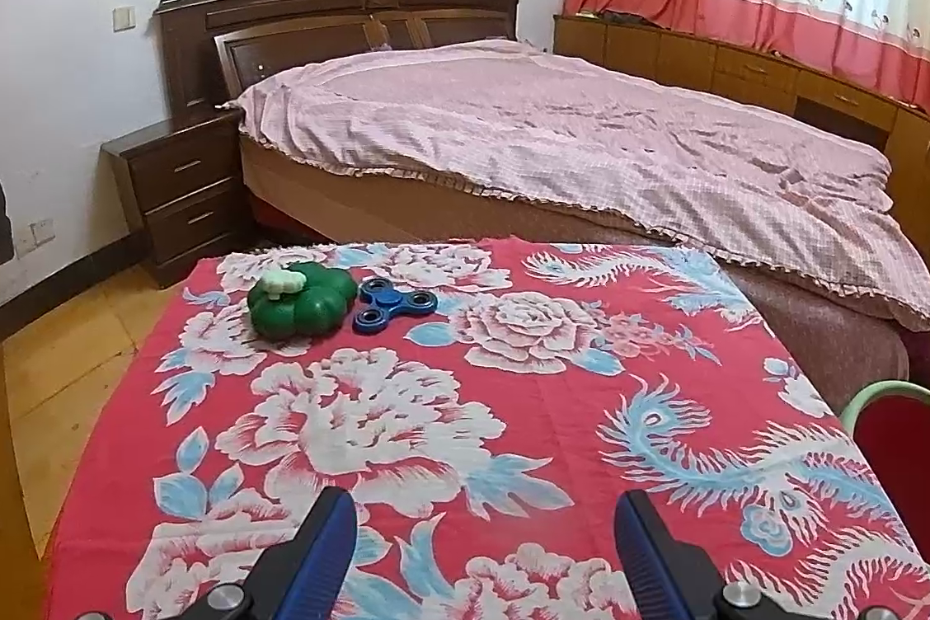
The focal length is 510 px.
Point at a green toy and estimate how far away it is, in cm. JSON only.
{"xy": [307, 298], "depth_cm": 37.7}
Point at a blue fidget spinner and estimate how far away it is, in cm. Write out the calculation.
Location: (384, 302)
Edge pixels: (369, 306), (437, 306)
Span in pixels = 437 - 369 = 68 px
Physical span ≈ 5.7 cm
Distance = focal length * physical span / span in pixels = 510 * 5.7 / 68 = 42.8 cm
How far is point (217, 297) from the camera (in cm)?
42.8
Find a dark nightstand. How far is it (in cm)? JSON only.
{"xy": [178, 168], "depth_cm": 130.2}
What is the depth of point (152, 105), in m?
1.368
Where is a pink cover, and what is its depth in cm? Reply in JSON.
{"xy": [755, 186], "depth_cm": 85.1}
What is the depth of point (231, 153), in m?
1.423
